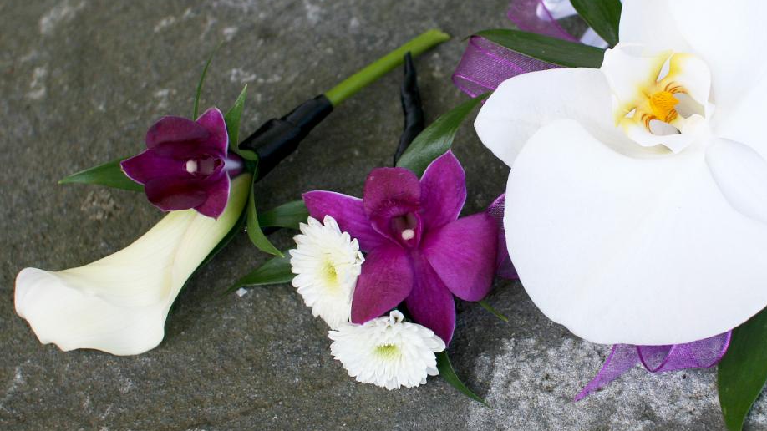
Which sits further from the lens, the orchid petal at (632, 242) or the calla lily stem at (384, 65)?
[A] the calla lily stem
[B] the orchid petal
=> A
The spot at (713, 0) is how far from the camera?
[A] 6.3 inches
[B] 10.2 inches
=> B
In the actual world, the calla lily stem at (384, 65) is how far from the orchid petal at (632, 242)?
[A] 7.2 inches
[B] 10.6 inches
[C] 4.9 inches
=> C
Seen from the camera, which is farther off, the spot at (26, 164) or the spot at (566, 224)?
[A] the spot at (566, 224)
[B] the spot at (26, 164)
=> B
For this image, determine the depth of the spot at (536, 239).
[A] 10.1 inches
[B] 5.0 inches
=> A
